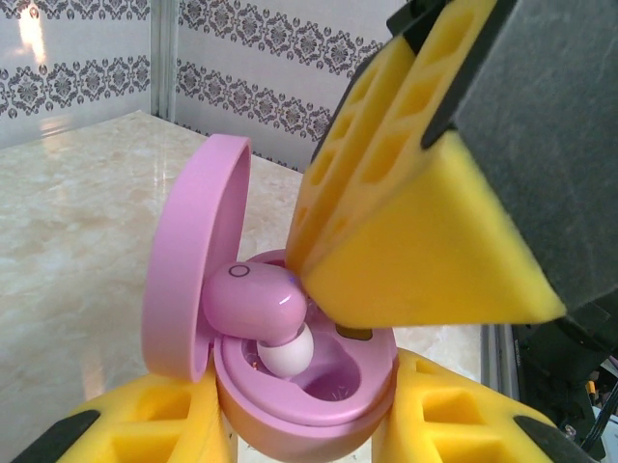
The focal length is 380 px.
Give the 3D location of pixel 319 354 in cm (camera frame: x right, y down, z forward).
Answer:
(0.4, 2.7, 8.7)

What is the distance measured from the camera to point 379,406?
0.252 feet

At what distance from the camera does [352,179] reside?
0.073 metres

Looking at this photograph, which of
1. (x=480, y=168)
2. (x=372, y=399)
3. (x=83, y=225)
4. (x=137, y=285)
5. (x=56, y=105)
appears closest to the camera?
(x=480, y=168)

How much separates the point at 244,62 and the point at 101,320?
567 mm

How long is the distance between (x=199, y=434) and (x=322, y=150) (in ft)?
0.236

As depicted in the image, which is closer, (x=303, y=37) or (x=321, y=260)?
(x=321, y=260)

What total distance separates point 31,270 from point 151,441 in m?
0.407

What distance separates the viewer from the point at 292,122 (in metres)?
0.752

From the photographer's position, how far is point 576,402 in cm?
38.4

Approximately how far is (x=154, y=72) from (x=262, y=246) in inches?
20.43

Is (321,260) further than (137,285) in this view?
No

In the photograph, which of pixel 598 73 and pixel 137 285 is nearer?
pixel 598 73

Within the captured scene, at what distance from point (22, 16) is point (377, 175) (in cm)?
67.8

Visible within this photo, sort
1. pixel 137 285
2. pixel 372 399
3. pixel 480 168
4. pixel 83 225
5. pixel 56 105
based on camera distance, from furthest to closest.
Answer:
pixel 56 105
pixel 83 225
pixel 137 285
pixel 372 399
pixel 480 168

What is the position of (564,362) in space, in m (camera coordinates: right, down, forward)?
(0.273, 0.133, 0.392)

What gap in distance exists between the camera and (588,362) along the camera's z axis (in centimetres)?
38.0

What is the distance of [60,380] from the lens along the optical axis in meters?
0.299

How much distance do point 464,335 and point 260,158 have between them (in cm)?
46.5

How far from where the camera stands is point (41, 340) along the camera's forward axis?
323mm

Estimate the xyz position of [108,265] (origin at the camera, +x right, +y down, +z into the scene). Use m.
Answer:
(-0.211, 0.034, 0.411)

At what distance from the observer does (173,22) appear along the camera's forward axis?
2.430ft

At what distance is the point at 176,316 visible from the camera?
6.5 centimetres
